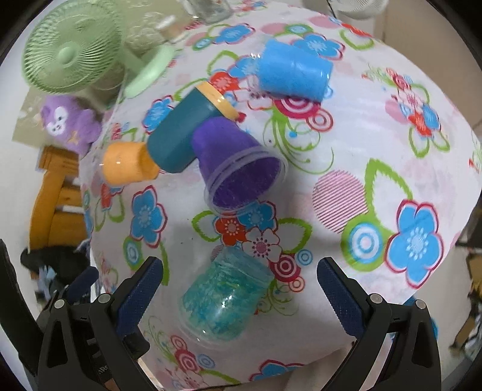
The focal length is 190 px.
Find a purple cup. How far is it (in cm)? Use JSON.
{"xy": [225, 162], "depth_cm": 12.6}
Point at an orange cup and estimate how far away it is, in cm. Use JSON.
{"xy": [126, 163], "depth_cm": 20.7}
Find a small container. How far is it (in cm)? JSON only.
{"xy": [218, 306], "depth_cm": 12.7}
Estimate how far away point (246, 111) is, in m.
0.210
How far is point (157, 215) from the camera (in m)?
0.243
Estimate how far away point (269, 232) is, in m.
0.184
